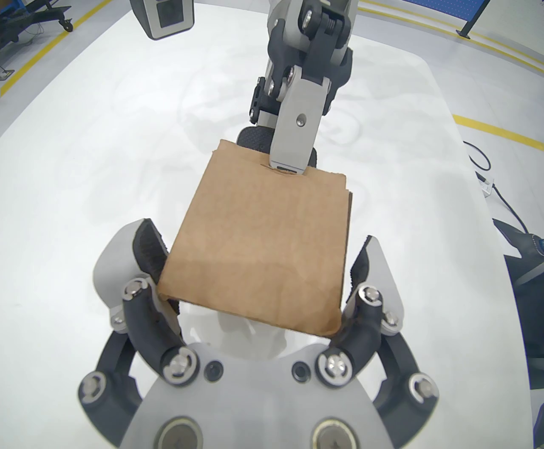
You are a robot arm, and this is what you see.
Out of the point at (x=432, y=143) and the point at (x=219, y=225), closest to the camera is the point at (x=219, y=225).
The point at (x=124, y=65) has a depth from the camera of 270mm.
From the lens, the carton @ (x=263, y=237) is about 96mm away.
